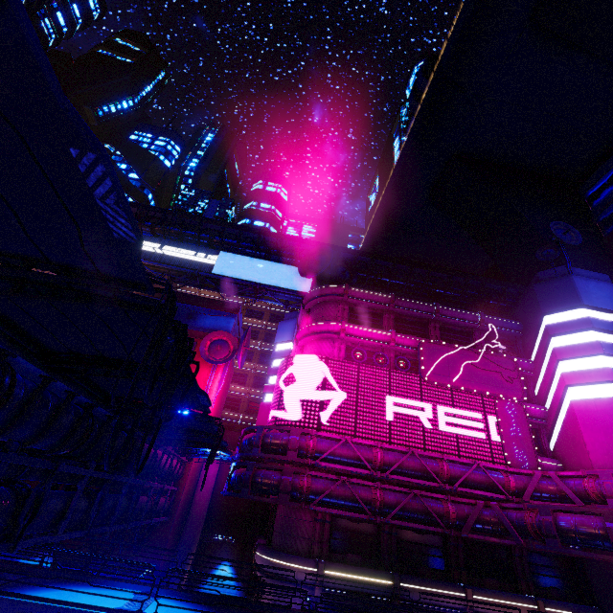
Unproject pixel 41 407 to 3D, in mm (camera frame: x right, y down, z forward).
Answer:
(-8242, 3145, 9539)

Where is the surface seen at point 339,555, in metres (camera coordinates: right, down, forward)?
(2.31, 17.35, 21.39)

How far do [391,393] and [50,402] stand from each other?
2311 cm

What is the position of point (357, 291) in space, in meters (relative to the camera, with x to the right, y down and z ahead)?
(5.48, -1.59, 32.78)

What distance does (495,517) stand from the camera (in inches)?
787

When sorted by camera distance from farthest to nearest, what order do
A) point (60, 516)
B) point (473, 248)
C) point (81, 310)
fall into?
1. point (473, 248)
2. point (60, 516)
3. point (81, 310)

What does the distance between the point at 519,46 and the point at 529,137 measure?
42.2 ft

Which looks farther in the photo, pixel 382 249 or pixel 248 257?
pixel 382 249

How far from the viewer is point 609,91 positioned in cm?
4056

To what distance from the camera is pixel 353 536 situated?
877 inches

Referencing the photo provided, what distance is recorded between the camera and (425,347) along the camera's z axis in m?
29.4

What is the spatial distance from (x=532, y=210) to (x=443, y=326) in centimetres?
2651

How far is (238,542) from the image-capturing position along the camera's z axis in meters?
31.3

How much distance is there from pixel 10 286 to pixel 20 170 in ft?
11.9

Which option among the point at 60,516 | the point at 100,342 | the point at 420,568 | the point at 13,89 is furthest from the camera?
the point at 420,568

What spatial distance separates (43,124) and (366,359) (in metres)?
28.1

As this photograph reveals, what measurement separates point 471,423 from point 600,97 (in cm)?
4824

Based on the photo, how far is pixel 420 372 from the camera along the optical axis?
91.1ft

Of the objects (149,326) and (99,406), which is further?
(99,406)

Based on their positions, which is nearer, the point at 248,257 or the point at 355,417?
the point at 355,417

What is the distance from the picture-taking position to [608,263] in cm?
4047

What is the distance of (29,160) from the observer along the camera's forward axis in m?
3.46

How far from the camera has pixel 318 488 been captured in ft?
66.8
